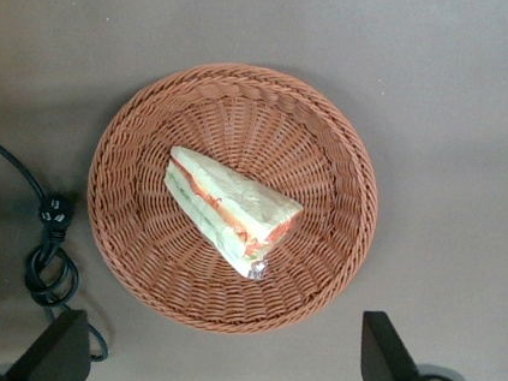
Width-wise, the round reddish-brown wicker basket near (x=135, y=259) comes in at 29.5 cm.
The camera is separated from the round reddish-brown wicker basket near (x=135, y=259) by 51.7 cm.
The distance from the camera to the sandwich near (x=231, y=208) is 42.9 cm.
